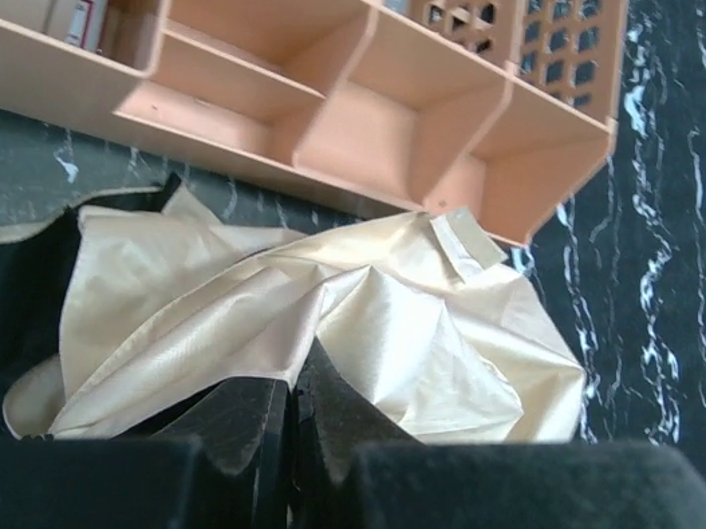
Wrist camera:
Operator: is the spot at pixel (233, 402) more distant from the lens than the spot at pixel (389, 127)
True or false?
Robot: False.
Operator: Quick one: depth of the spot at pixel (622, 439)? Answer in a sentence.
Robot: The spot at pixel (622, 439) has a depth from the camera of 477 mm.
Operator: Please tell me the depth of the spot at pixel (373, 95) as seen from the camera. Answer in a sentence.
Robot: From the viewpoint of this photo, the spot at pixel (373, 95) is 307 mm away.
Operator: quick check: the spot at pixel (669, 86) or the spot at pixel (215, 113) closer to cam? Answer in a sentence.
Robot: Between the spot at pixel (669, 86) and the spot at pixel (215, 113), the one more in the foreground is the spot at pixel (215, 113).
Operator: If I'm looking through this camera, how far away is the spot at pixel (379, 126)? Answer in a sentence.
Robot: The distance between the camera and the spot at pixel (379, 126) comes out to 311 mm.
